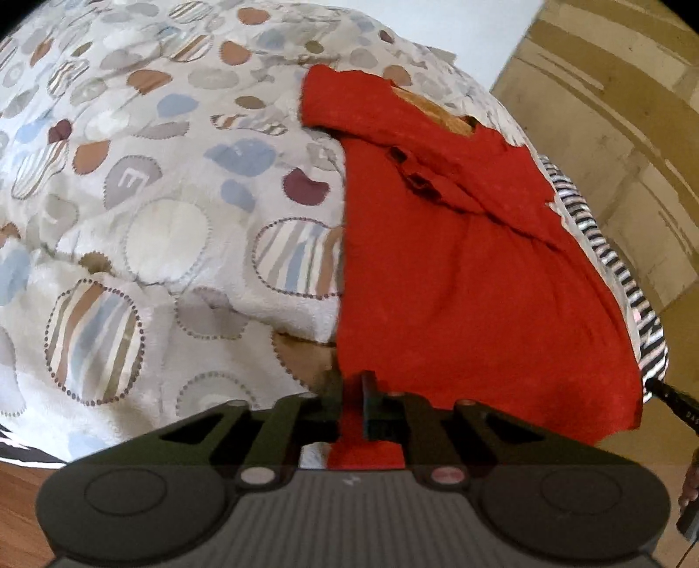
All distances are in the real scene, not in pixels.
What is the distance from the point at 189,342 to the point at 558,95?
4.902 ft

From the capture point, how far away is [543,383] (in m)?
0.22

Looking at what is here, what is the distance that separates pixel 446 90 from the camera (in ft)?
1.86

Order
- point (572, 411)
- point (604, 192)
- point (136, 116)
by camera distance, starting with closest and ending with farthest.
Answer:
point (572, 411) < point (136, 116) < point (604, 192)

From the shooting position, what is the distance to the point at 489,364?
22.1 centimetres

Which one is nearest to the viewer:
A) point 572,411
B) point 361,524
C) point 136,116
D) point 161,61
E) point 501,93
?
point 361,524

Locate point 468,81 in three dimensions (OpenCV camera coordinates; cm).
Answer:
(30.0, -57.7, 65.7)

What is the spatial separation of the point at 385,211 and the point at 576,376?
22.6 centimetres

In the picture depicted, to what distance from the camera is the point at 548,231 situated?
36.4cm

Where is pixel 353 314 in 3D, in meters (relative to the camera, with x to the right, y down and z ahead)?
(0.000, 0.006, 0.204)

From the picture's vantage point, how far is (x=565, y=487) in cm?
4.7

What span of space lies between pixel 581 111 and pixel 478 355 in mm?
1254

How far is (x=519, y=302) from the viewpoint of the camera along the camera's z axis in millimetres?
270

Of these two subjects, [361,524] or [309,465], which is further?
[309,465]

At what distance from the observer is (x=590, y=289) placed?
1.091 feet

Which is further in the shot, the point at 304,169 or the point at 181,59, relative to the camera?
the point at 181,59

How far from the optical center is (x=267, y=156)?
260 mm

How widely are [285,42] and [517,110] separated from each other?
1232 mm

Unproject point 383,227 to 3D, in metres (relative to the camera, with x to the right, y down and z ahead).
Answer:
(0.024, -0.061, 0.255)

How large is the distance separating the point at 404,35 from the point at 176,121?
137.8 centimetres

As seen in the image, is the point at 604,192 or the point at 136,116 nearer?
the point at 136,116

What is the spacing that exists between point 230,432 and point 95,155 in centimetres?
30.7

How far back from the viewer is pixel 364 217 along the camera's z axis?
0.834ft
